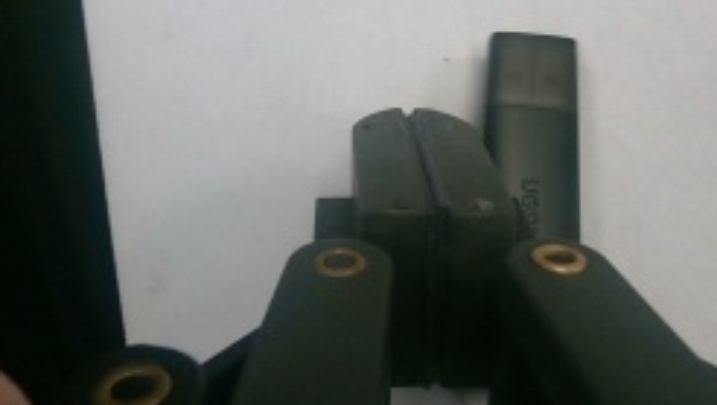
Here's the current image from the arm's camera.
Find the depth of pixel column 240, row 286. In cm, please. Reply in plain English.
11.2 cm, roughly.
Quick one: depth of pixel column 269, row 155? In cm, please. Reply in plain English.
About 12.0 cm.
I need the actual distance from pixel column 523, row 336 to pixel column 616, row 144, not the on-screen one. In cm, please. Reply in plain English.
Around 5.7 cm.
